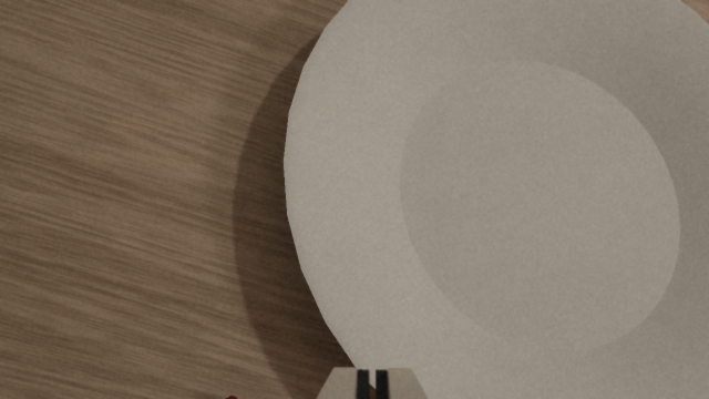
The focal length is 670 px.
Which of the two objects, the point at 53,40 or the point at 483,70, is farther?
the point at 483,70

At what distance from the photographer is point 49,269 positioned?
186 millimetres

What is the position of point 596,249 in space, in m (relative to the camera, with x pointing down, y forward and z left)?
(0.017, 0.221, -0.079)

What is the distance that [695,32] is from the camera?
0.788 feet

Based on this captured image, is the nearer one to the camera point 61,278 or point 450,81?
point 61,278

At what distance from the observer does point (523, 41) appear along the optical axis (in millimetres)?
237

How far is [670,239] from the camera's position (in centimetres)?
22.9

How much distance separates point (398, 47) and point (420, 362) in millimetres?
100

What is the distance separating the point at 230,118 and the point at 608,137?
0.130m

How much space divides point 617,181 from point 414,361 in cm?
10.1

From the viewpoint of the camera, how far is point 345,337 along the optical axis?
0.178 meters

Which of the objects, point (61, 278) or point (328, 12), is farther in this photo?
point (328, 12)

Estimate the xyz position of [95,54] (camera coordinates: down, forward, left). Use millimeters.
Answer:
(-44, 208, 80)

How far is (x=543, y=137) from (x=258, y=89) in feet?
0.319

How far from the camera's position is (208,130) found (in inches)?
8.20

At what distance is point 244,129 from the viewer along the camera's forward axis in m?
0.211

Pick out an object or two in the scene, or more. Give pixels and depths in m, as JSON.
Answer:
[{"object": "plate", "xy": [510, 194], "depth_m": 0.221}]

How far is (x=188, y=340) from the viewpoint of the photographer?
0.188 metres
